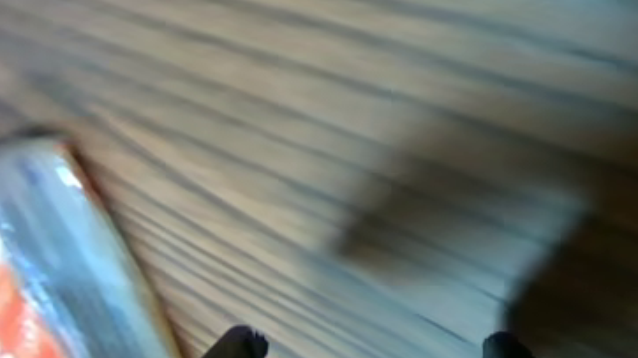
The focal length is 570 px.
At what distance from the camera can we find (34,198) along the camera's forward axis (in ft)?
0.434

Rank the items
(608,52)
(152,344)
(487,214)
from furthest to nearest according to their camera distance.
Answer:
(152,344) > (487,214) > (608,52)

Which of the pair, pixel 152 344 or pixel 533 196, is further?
pixel 152 344

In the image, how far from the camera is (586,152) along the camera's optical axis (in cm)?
7.4

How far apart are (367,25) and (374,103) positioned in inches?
0.48

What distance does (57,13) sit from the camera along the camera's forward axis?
12.2 centimetres

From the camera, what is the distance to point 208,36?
10.2 cm

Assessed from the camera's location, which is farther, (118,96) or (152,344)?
(152,344)

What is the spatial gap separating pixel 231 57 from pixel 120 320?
0.243 ft

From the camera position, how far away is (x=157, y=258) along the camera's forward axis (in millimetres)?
142

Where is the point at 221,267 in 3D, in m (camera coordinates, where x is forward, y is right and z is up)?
(0.130, -0.021, -0.019)

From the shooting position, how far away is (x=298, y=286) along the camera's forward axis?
119mm

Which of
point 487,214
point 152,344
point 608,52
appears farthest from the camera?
point 152,344

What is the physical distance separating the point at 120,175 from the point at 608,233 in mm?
104

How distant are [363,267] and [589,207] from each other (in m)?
0.043

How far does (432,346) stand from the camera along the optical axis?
0.347 ft

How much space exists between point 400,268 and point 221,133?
42mm

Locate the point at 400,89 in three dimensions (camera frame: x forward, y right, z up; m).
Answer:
(0.085, 0.013, 0.014)

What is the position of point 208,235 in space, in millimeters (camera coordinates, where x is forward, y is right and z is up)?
(127, -23, -12)

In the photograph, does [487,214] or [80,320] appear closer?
[487,214]

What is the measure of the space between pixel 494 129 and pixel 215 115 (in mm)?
54

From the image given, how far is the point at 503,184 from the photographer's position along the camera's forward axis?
83 mm

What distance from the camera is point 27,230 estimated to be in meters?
0.130
